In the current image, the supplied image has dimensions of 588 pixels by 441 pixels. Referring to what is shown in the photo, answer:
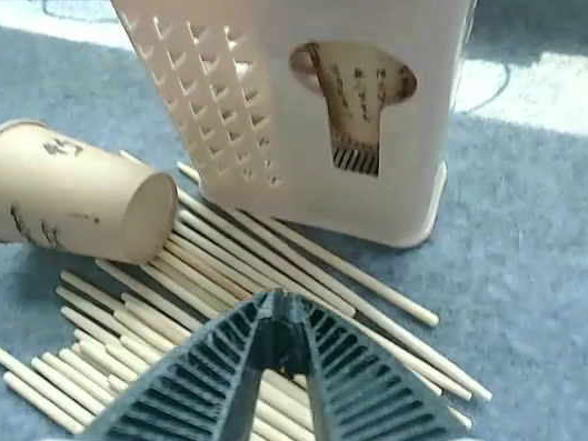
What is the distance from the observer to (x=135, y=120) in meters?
0.359

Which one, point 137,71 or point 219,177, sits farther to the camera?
point 137,71

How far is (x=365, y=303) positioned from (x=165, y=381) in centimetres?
17.4

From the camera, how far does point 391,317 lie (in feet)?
0.841

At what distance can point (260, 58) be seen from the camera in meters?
0.192

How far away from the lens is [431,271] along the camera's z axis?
0.265 m

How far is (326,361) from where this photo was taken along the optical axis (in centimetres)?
10.4

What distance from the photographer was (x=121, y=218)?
24.8cm

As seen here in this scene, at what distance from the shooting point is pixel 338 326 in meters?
0.112

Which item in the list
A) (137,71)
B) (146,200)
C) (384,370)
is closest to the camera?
(384,370)

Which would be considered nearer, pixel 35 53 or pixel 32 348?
pixel 32 348

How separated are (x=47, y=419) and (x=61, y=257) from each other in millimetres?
92

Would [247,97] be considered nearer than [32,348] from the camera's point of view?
Yes

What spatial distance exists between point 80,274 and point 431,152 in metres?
0.210

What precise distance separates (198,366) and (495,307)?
0.630ft

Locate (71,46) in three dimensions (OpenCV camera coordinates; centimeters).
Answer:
(-18.1, -14.3, 41.5)

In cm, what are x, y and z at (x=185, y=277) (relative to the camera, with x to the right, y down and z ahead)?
(-6.1, 3.2, 28.5)

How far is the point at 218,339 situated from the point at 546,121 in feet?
0.905

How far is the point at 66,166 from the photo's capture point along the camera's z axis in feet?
0.832

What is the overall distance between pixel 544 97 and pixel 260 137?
0.196m

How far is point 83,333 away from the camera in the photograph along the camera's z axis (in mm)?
276

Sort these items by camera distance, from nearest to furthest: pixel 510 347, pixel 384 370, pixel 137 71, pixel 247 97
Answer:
pixel 384 370
pixel 247 97
pixel 510 347
pixel 137 71

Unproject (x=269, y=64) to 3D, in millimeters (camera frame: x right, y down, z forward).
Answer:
(-10, -61, 194)
